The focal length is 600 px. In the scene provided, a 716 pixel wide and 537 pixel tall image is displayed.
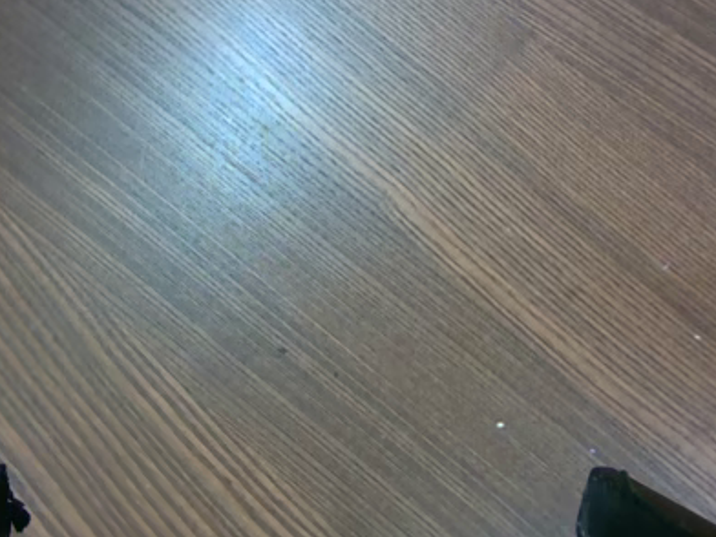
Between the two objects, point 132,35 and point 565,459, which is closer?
point 565,459

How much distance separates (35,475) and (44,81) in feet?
0.639

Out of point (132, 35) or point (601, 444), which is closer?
point (601, 444)

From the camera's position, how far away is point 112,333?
272 mm

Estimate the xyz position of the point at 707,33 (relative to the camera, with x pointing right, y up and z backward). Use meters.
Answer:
(0.147, 0.099, -0.268)

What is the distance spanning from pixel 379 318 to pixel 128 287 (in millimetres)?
119

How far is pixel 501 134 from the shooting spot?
0.884ft

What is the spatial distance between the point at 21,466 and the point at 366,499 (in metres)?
0.168

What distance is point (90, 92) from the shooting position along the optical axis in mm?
281

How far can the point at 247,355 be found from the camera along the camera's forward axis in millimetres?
268

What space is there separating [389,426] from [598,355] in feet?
0.307

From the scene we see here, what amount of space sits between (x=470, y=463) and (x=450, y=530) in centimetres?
3.1

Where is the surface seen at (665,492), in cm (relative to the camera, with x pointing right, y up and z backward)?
(12.7, -9.3, -25.6)

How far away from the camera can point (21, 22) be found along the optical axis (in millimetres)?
286

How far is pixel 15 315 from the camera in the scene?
276 mm

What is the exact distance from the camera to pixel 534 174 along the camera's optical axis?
0.267 meters

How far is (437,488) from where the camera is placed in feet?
0.854

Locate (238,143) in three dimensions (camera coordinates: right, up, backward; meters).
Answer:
(-0.056, 0.058, -0.275)

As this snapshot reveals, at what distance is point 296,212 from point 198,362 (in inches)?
3.27

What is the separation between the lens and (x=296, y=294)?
0.882 feet
